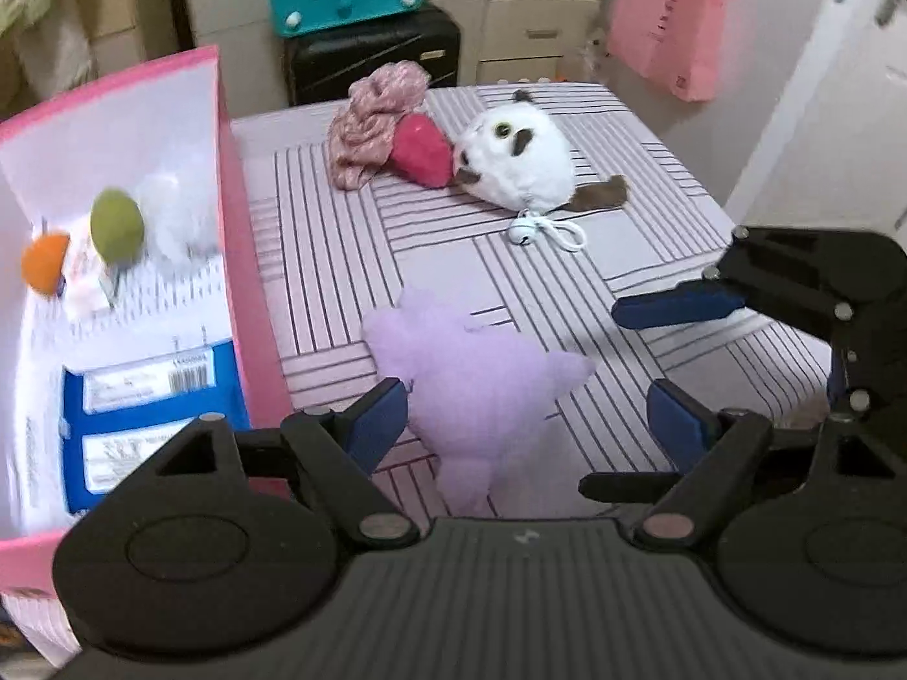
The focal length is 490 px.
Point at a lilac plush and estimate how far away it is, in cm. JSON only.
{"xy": [480, 386], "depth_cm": 22.6}
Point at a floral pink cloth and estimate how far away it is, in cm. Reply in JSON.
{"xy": [376, 120], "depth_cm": 31.1}
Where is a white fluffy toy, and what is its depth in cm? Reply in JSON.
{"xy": [525, 161], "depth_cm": 30.6}
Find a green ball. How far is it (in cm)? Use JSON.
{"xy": [117, 227], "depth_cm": 22.2}
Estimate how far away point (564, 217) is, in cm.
35.6
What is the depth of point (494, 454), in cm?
21.9
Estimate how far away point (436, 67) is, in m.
0.906
